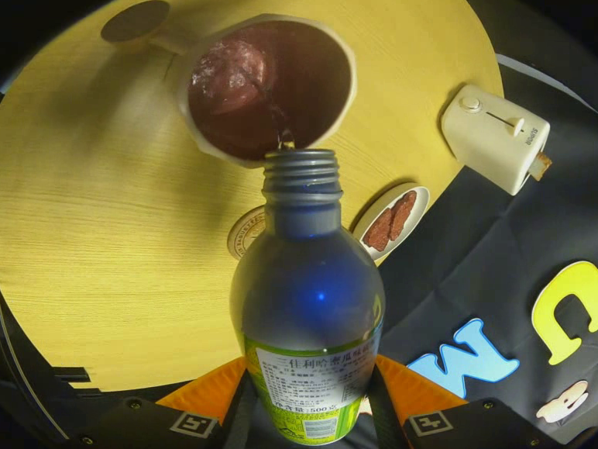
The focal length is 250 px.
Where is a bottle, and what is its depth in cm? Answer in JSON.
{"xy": [307, 291], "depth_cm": 7.8}
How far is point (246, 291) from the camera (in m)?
0.09
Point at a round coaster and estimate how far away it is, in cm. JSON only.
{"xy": [249, 226], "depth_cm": 29.4}
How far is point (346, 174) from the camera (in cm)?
33.0
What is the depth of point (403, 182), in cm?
42.6
